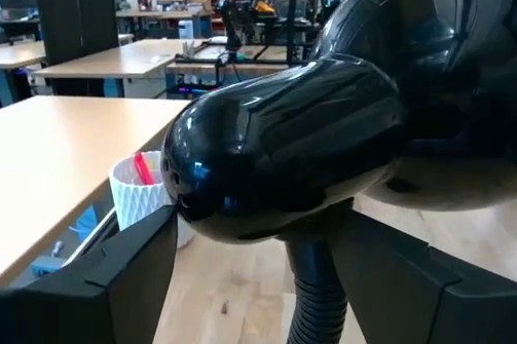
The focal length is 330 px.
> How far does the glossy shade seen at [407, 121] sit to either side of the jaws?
Estimate: 4.3 cm to the right.
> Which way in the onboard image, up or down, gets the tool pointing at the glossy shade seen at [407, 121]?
Go up to aim at the glossy shade seen at [407, 121].
